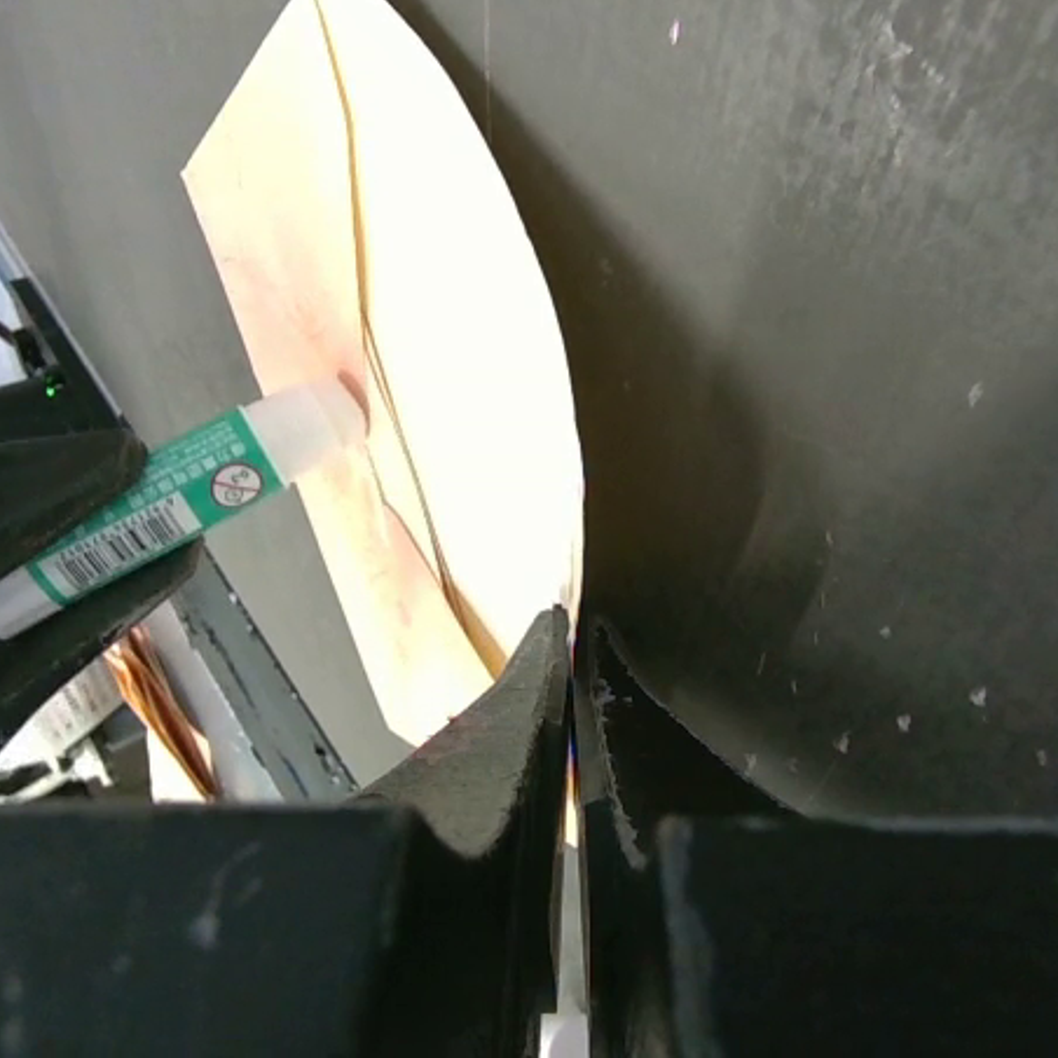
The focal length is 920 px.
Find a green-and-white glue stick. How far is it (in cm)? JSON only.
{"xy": [216, 471], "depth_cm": 17.7}
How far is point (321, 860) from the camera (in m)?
0.03
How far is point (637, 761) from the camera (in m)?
0.09
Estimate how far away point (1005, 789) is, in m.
0.10
